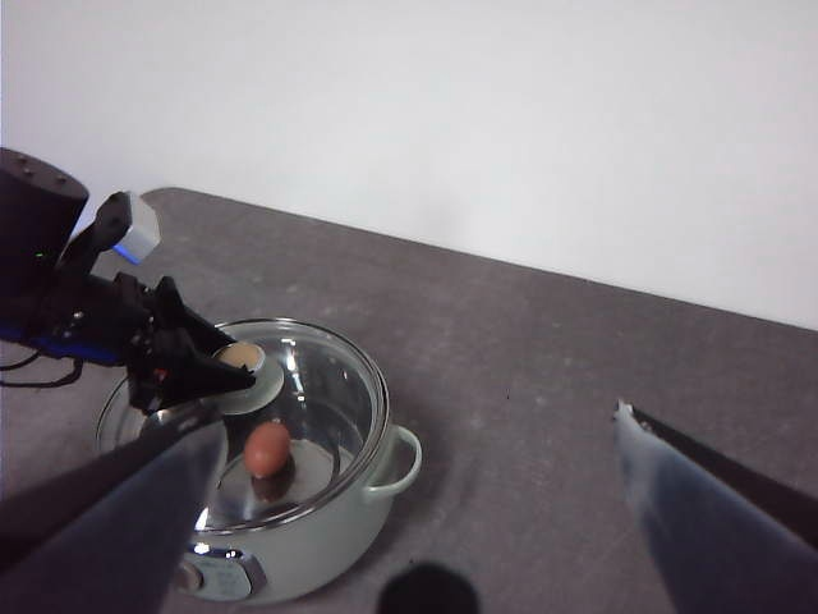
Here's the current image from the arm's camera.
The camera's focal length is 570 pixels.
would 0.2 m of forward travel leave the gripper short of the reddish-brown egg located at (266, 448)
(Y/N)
Y
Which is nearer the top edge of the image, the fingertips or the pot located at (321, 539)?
the fingertips
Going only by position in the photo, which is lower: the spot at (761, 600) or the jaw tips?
the spot at (761, 600)
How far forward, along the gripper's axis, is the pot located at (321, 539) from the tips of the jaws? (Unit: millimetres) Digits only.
248
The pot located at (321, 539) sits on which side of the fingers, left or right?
left
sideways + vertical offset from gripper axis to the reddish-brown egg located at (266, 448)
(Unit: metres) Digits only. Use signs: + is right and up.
(-0.142, -0.248)
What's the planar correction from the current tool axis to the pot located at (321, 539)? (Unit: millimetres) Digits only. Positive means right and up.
(-77, -269)
